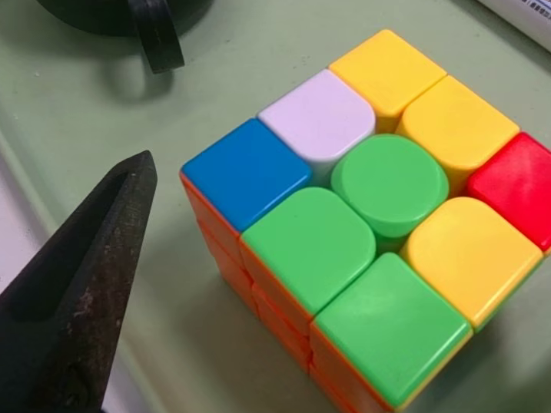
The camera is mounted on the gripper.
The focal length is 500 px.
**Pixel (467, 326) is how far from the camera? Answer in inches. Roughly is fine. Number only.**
3

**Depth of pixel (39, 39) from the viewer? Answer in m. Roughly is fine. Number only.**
0.18

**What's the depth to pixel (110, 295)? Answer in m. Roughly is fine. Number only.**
0.09

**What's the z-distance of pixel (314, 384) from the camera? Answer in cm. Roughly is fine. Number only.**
13

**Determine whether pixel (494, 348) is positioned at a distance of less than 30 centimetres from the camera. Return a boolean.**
True

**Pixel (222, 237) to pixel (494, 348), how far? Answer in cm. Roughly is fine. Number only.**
8

